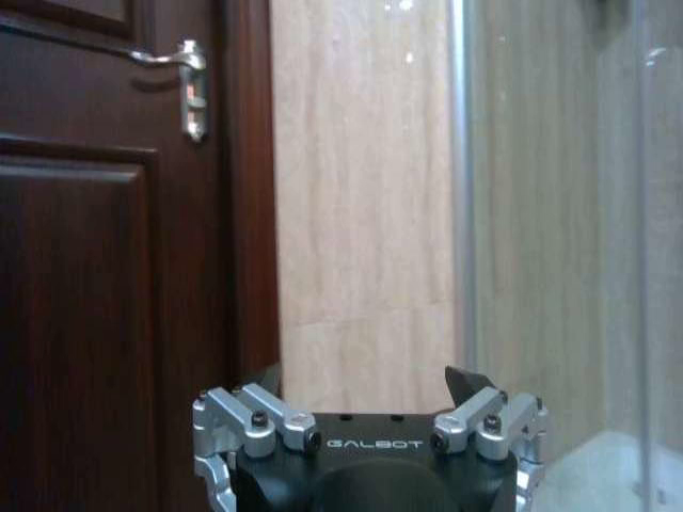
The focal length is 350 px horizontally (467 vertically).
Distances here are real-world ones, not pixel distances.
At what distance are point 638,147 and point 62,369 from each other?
5.671 feet

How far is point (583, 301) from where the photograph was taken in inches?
49.73

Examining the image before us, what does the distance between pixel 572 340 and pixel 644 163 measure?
539mm

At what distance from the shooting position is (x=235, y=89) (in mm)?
640

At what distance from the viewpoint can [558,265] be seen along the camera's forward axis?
46.92 inches

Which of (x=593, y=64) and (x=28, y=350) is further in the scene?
(x=593, y=64)

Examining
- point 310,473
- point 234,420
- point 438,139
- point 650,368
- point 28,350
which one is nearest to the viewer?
point 310,473

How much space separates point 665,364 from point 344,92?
1.294 m

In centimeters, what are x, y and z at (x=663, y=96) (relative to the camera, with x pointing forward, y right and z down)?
(120.1, 109.0, -41.7)

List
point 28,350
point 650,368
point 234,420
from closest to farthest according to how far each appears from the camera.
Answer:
point 234,420 → point 28,350 → point 650,368

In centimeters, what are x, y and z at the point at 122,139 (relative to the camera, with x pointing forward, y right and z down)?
(62.8, -40.3, -16.2)

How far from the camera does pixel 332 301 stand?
2.399 feet

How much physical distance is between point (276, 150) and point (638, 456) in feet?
4.778

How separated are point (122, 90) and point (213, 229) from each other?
0.793ft

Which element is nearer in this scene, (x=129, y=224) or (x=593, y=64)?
(x=129, y=224)

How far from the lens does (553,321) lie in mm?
1174

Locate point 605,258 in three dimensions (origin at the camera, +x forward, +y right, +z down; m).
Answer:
(1.331, 0.994, 0.000)

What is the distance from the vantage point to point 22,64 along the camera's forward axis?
0.562m

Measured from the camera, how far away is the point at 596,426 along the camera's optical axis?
1.293 metres

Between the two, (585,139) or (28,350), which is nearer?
(28,350)

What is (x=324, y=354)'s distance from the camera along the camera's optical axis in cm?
72.3

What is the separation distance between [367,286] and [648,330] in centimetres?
112.0

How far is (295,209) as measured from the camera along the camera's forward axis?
690mm
